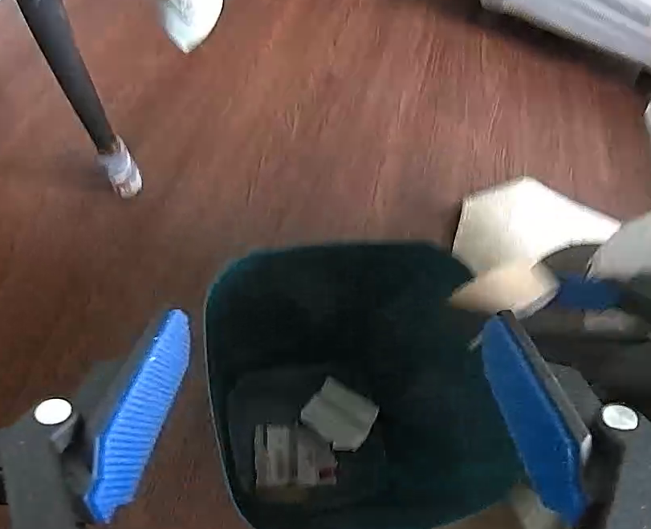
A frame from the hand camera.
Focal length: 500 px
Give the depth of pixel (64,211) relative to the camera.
~0.649m
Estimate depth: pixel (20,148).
~0.680m
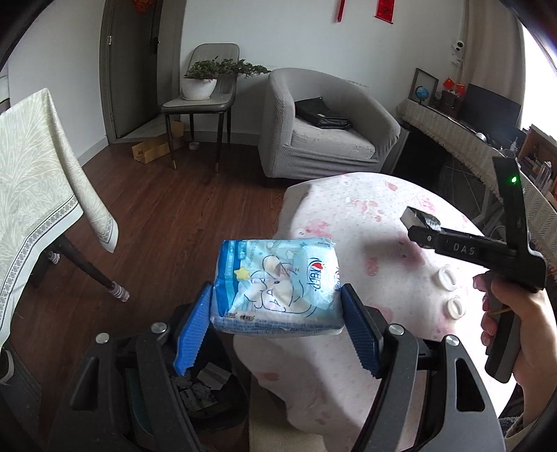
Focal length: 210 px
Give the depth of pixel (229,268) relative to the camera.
~0.114m
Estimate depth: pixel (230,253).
~0.120m
